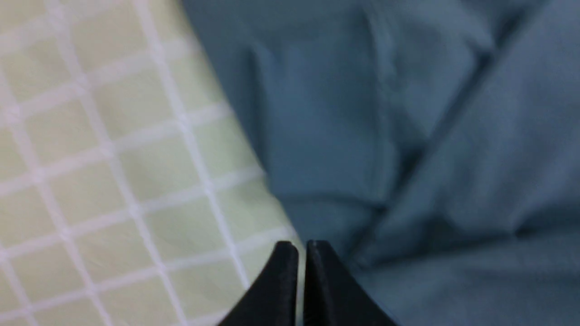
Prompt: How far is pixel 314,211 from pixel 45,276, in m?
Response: About 0.163 m apart.

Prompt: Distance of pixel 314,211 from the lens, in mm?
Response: The depth is 206 mm.

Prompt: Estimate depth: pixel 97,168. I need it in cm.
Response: It's about 21.8 cm away.

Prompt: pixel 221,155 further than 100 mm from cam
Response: Yes

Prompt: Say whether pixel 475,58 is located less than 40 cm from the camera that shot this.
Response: Yes

